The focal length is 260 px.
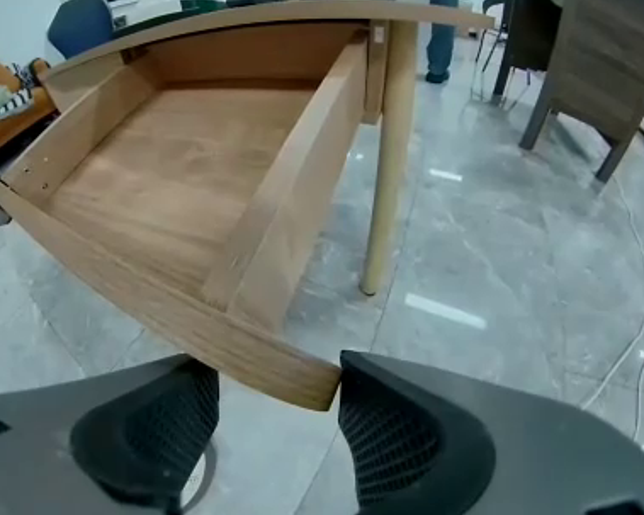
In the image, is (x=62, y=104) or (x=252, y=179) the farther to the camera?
(x=62, y=104)

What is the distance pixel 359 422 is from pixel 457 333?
1.472 feet

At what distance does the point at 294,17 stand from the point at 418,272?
491 millimetres

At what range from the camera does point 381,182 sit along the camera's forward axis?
33.3 centimetres

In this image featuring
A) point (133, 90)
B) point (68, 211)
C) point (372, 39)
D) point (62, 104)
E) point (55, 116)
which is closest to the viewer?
point (68, 211)

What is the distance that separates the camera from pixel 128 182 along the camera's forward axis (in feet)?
0.57

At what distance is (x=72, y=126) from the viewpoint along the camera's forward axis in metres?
0.18

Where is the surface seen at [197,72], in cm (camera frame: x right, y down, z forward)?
(-17.2, -26.8, 28.2)

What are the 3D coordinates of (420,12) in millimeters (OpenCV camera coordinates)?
(89, -190, 149)

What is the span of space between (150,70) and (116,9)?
8.234ft

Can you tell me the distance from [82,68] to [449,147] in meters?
1.08

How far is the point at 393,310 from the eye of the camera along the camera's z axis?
1.583 ft

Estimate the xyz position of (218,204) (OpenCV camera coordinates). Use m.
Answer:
(-0.071, -0.036, 0.163)

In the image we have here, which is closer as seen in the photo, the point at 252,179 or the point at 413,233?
the point at 252,179

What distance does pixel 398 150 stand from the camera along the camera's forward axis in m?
0.30

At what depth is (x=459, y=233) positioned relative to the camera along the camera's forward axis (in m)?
0.60

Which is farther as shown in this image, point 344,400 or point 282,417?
point 282,417

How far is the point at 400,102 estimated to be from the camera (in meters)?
0.25

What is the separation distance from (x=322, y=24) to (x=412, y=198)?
533 mm

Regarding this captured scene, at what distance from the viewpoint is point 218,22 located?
164 mm

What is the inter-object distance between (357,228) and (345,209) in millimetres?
67

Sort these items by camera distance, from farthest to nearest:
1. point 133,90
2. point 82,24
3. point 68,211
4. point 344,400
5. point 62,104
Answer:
point 82,24, point 62,104, point 133,90, point 68,211, point 344,400

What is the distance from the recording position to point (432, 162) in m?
0.79
